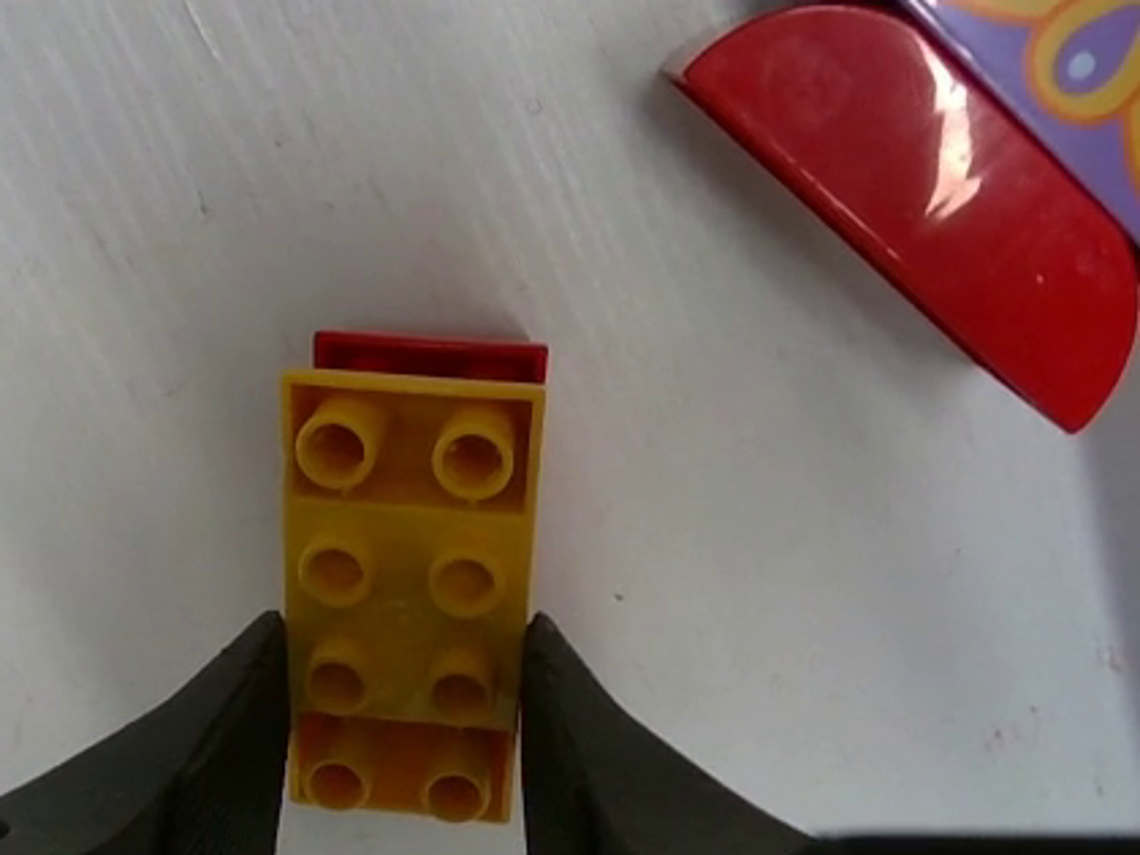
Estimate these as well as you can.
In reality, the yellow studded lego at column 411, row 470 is 3.1 centimetres wide.
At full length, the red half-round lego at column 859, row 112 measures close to 5.8 centimetres.
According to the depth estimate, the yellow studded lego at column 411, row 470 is 13.2 centimetres from the camera.
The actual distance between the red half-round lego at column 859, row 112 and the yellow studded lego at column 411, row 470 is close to 6.4 centimetres.
